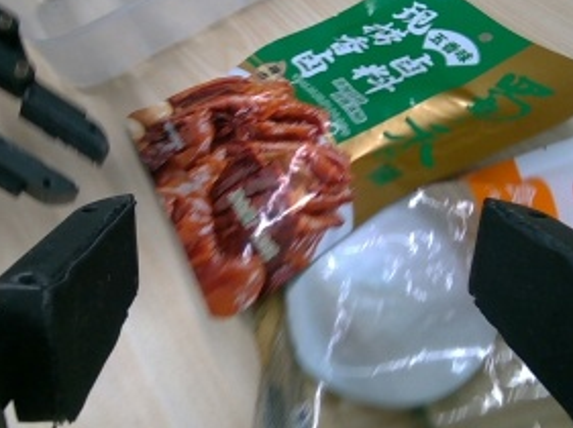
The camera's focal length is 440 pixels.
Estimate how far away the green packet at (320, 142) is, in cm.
25.0
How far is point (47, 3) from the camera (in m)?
0.360
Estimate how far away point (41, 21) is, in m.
0.350
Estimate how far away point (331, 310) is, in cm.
17.6
